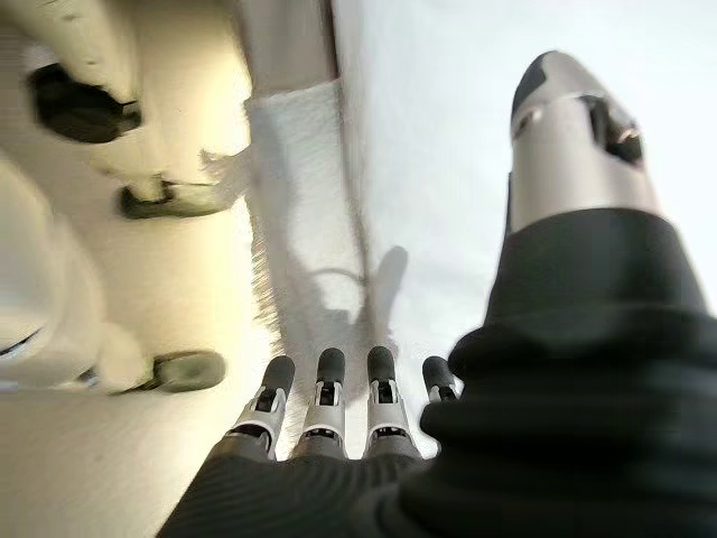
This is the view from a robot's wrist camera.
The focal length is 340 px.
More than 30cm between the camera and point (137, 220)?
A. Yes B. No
A. Yes
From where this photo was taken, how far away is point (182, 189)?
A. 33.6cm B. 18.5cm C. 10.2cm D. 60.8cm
D. 60.8cm
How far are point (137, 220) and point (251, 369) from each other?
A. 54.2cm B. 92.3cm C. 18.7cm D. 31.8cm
D. 31.8cm
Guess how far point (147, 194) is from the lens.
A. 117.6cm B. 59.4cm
B. 59.4cm
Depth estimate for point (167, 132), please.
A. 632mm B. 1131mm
A. 632mm
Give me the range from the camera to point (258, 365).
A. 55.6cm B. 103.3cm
A. 55.6cm
